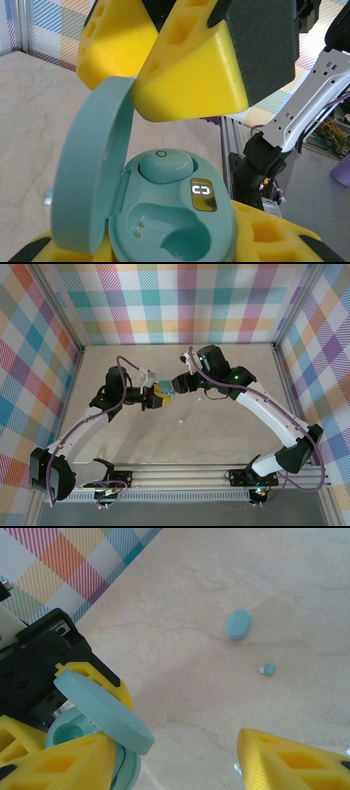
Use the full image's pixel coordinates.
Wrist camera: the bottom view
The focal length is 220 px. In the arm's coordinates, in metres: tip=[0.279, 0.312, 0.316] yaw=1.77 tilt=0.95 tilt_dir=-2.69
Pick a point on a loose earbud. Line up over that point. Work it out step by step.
Loose earbud: at (267, 669)
Spot straight below the gripper: (237, 756)
Offset right in the picture ≈ 0.072 m
Offset up in the picture ≈ 0.138 m
Picture right, in the arm's axes = (cos(yaw), sin(yaw)) = (cos(1.77), sin(1.77)) = (-0.198, 0.980)
Picture up, in the arm's axes = (-sin(yaw), cos(yaw)) = (-0.980, -0.198)
Move = offset right · picture right + offset up · picture up = 0.072 · (-0.198, 0.980) + 0.138 · (-0.980, -0.198) = (-0.149, 0.043) m
New position = tip + move = (0.279, 0.312) + (-0.149, 0.043) = (0.130, 0.355) m
Distance to move = √((-0.149)² + 0.043²) = 0.155 m
Already lined up (within 0.02 m)? 0.155 ≥ 0.02, so no
